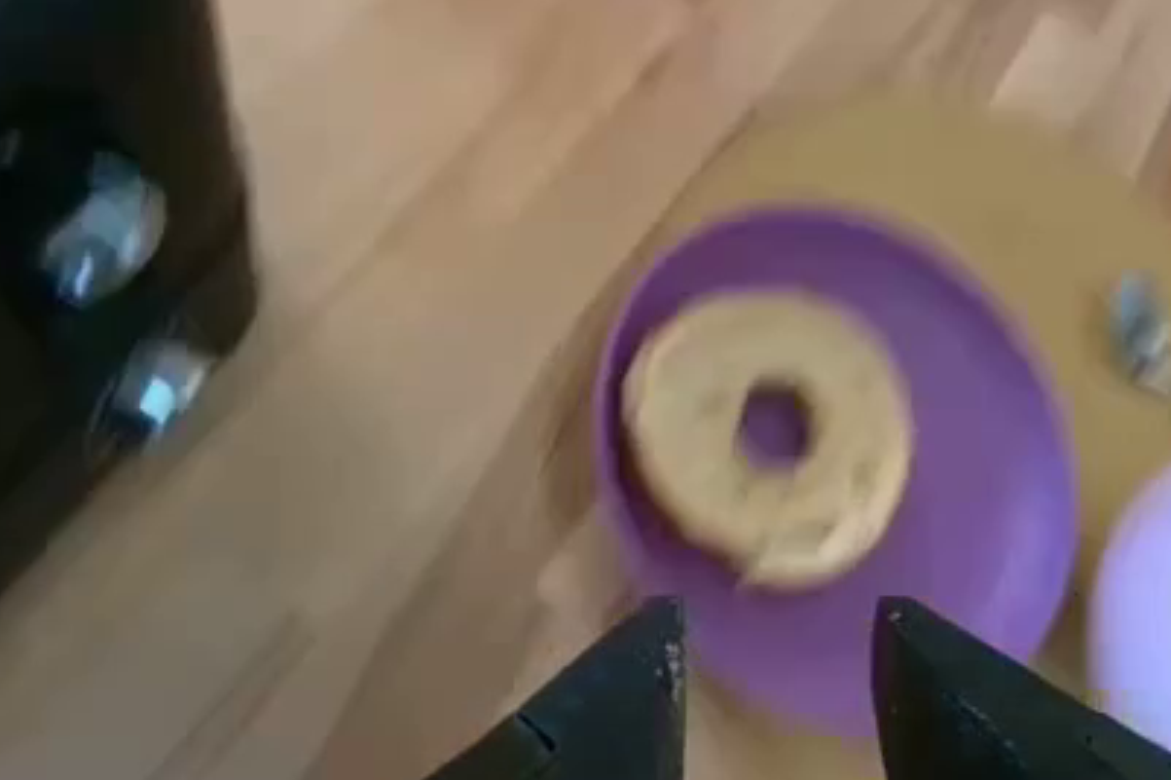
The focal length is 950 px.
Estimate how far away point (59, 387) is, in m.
0.223
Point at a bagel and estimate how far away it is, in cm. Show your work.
Pixel: (795, 515)
Endpoints: (665, 321), (880, 536)
Span in pixels = sqrt((880 - 665)**2 + (536 - 321)**2) = 304 px
Real span ~ 10.6 cm
Depth = focal length * real span / span in pixels = 950 * 10.6 / 304 = 33.1 cm
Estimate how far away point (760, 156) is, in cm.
39.8
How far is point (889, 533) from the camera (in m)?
0.360
